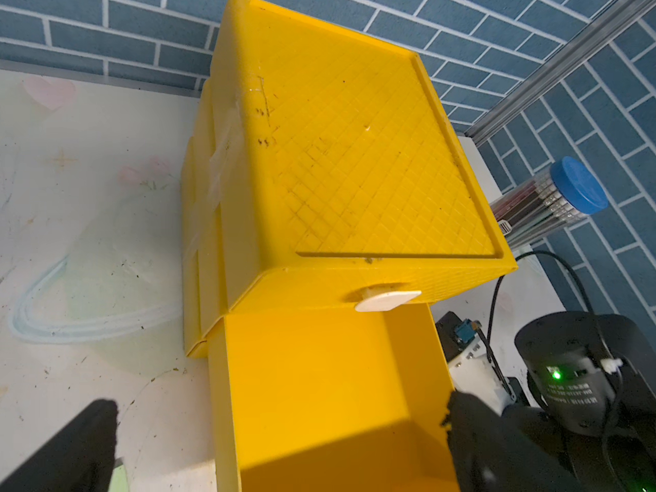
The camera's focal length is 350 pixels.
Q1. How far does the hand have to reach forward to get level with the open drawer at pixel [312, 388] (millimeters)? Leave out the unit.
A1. 138

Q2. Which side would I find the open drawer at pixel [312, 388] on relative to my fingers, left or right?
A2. right

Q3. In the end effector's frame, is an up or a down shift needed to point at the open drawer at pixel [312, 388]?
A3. down

